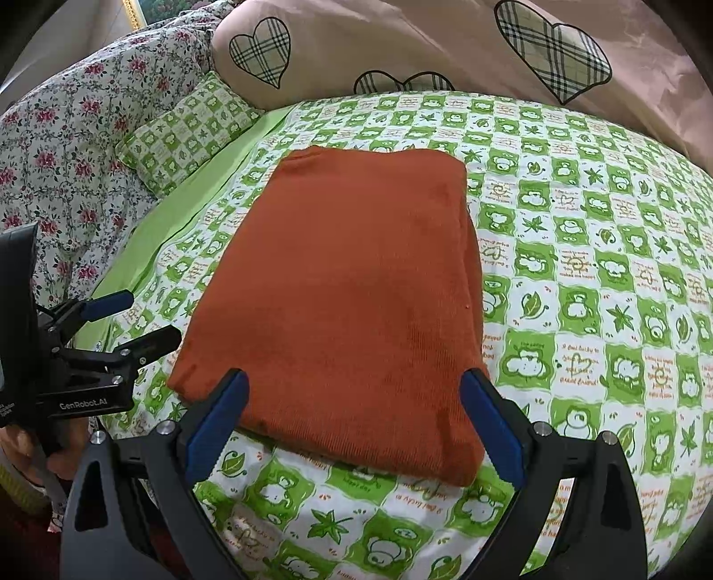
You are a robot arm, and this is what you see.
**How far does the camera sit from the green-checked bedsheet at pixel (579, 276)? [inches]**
It's about 6.7 inches away.

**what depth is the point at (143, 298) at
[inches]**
The camera is 11.9 inches from the point at (143, 298).

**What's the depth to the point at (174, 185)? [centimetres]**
Estimated at 50.9 centimetres.

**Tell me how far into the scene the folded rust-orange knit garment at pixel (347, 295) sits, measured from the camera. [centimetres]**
Approximately 18.8 centimetres.

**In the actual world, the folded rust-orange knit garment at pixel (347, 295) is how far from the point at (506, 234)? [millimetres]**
That's roughly 164 millimetres.

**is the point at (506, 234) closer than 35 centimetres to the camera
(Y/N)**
Y

